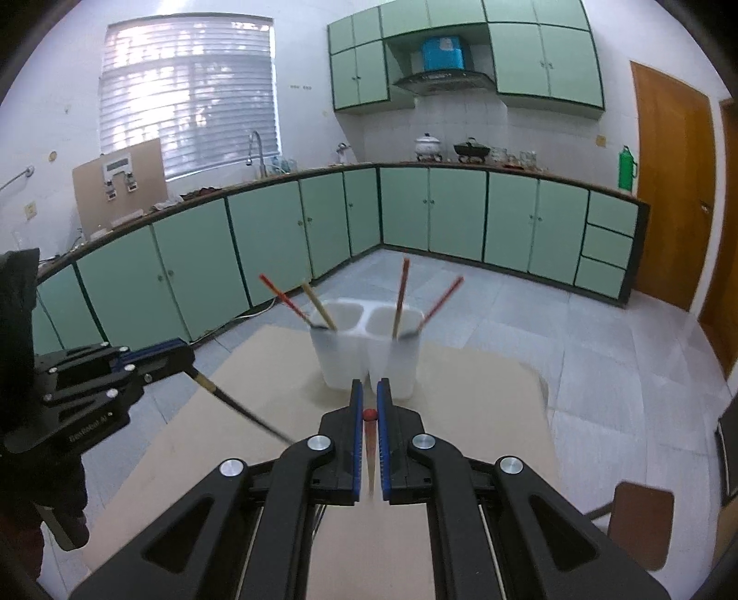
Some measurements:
Q: Depth difference? the spot at pixel <376, 120> vs. the spot at pixel <375, 278>. Answer in a sentence.
A: The spot at pixel <376, 120> sits deeper in the scene than the spot at pixel <375, 278>, by 0.39m.
Q: 1m: is the spot at pixel <484, 140> farther than that from the camera? Reply YES or NO.
A: YES.
Q: I need to know: is the spot at pixel <429, 123> nearer the camera than the spot at pixel <505, 134> is? Reply YES or NO.
A: NO.
